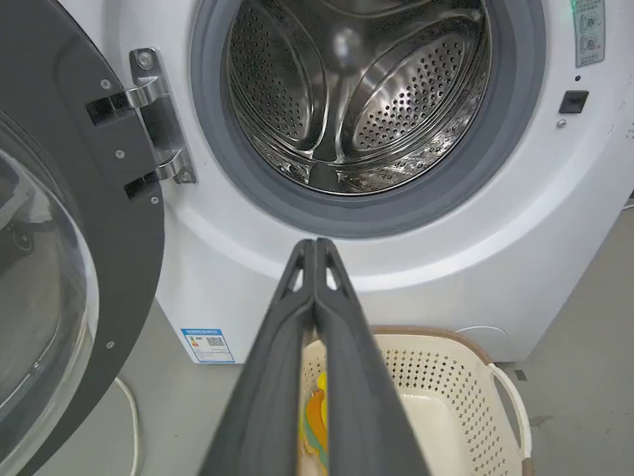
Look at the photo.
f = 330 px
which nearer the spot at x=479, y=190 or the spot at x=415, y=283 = The spot at x=479, y=190.
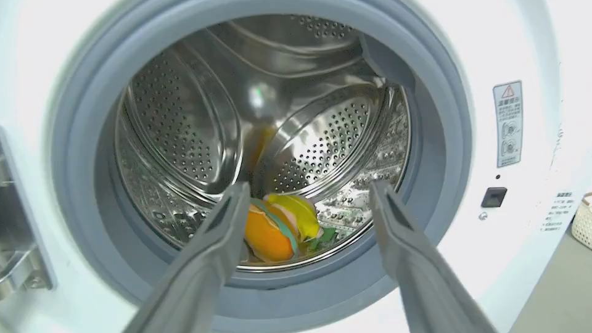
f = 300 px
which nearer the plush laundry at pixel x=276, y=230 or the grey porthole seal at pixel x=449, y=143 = The grey porthole seal.
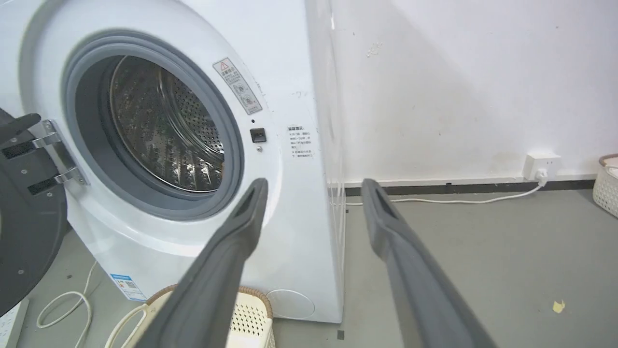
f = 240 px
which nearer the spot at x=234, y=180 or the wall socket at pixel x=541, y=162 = The spot at x=234, y=180.
